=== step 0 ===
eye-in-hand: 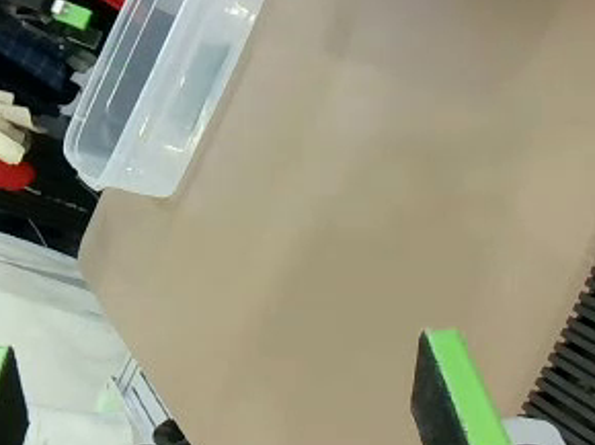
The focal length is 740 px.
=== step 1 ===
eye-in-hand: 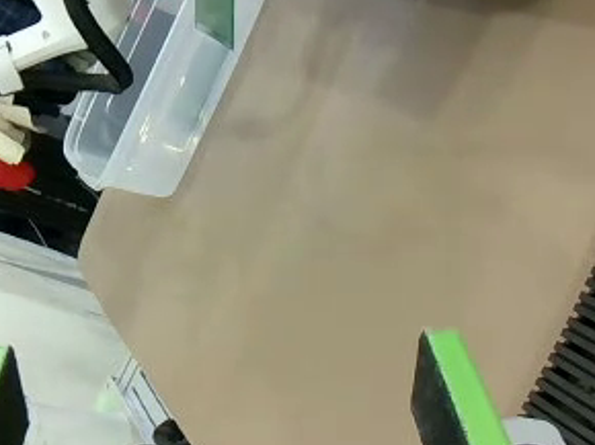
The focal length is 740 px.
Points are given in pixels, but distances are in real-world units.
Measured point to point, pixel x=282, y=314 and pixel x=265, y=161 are 6.9 inches apart.
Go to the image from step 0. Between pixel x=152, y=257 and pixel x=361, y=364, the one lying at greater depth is pixel x=152, y=257.
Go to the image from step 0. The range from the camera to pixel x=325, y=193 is 26.1 inches.
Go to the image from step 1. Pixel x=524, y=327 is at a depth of 18.0 inches.
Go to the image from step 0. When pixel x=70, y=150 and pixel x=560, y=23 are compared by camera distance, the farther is pixel x=70, y=150.
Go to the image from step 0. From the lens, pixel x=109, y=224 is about 40.0 inches away.
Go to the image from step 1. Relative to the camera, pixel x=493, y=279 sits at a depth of 19.3 inches.
